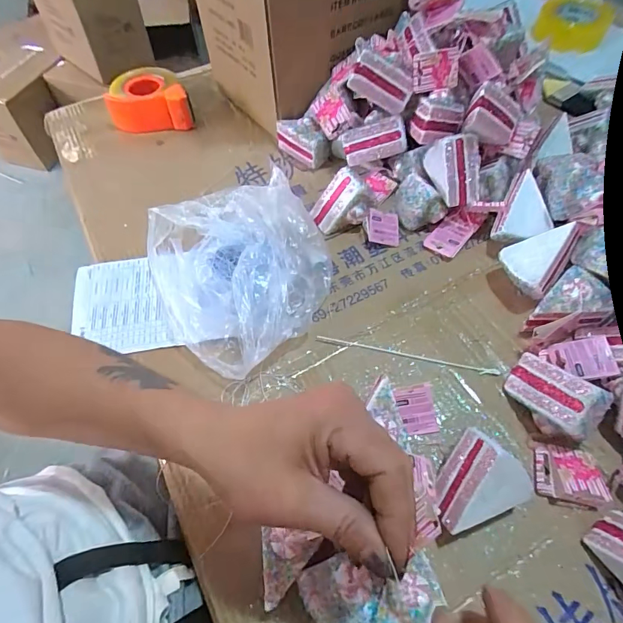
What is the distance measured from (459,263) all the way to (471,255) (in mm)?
22

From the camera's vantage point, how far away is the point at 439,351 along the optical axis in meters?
0.496

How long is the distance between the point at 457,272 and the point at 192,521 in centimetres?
43.3

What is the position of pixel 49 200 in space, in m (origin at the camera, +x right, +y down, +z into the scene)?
(-1.128, -0.478, 1.800)

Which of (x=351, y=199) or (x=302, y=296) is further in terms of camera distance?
(x=351, y=199)

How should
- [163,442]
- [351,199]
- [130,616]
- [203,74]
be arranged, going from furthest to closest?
1. [203,74]
2. [351,199]
3. [130,616]
4. [163,442]

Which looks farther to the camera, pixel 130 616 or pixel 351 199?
pixel 351 199

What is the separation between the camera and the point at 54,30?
5.305 ft

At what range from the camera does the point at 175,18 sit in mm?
2283

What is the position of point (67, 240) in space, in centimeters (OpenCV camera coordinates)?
(-112.9, -32.8, 193.4)

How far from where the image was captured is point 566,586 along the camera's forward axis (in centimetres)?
37.8

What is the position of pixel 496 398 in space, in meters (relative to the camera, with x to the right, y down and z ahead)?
(0.205, 0.097, 0.465)

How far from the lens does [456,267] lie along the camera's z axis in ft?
1.863

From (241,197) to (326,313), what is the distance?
8.02 inches

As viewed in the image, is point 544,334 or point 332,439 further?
point 544,334

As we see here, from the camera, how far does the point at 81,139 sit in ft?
2.474

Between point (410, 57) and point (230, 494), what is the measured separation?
0.593 m

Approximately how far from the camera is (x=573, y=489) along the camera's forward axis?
394 mm

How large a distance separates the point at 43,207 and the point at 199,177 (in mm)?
1470

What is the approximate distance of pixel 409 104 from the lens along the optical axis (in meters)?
0.606

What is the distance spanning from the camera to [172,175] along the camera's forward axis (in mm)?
772

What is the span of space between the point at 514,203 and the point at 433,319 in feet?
0.611

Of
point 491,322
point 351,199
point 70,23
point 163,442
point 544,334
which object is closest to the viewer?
point 163,442
